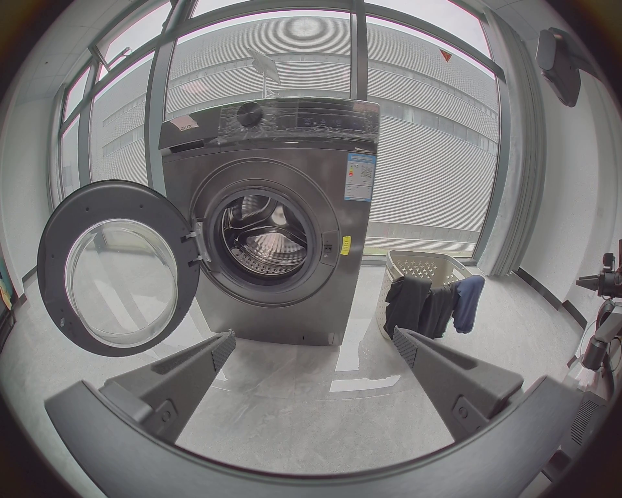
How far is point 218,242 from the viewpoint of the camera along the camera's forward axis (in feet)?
1.624

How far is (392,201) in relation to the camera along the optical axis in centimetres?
117.6

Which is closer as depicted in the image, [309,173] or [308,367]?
[309,173]

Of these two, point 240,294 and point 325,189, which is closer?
point 325,189

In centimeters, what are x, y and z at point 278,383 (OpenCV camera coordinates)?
(-11.8, 49.3, 51.1)

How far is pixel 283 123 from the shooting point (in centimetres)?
31.7

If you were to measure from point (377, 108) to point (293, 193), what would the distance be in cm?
28.9

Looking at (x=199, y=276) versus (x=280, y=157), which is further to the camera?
(x=199, y=276)

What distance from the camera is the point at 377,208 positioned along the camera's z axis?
1204 mm

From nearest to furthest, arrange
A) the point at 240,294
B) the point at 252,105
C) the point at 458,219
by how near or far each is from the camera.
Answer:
the point at 252,105, the point at 240,294, the point at 458,219

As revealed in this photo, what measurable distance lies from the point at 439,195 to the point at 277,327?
1491 mm

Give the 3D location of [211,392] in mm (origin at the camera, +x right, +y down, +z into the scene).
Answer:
(-356, 519, 437)

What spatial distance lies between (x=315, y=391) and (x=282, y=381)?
125mm

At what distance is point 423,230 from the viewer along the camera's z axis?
4.187 ft

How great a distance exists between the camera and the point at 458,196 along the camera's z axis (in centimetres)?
112.5

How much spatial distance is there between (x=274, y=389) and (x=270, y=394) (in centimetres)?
2.3

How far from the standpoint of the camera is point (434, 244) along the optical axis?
1331 mm

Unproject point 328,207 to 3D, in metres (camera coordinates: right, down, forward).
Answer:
(0.045, -0.101, 0.410)

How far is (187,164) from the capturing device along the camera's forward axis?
36.2 cm

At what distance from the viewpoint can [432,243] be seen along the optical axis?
4.356 feet

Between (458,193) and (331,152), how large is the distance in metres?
1.473

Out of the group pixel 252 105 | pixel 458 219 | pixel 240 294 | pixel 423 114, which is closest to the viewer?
pixel 252 105

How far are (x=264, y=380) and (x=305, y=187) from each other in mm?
666
